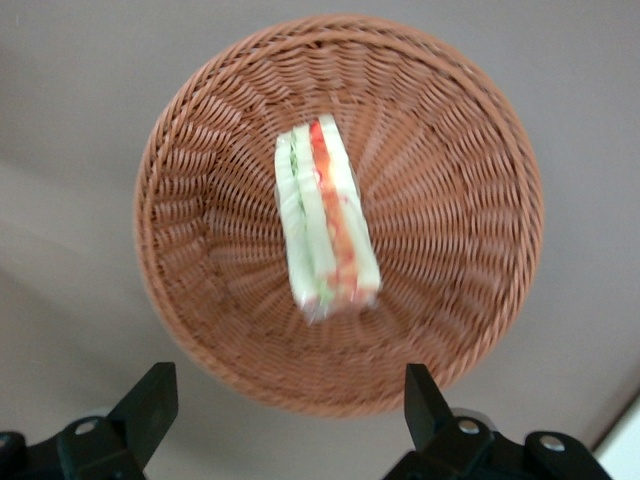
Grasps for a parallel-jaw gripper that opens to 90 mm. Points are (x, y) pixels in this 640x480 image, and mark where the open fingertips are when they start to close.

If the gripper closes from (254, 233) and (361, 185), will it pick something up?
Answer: No

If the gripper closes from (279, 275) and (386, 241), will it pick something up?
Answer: Yes

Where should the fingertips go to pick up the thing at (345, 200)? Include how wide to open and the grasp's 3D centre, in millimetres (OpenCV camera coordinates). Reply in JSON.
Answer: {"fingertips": [[272, 270], [386, 226]], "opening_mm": 73, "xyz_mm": [3, 2, 230]}

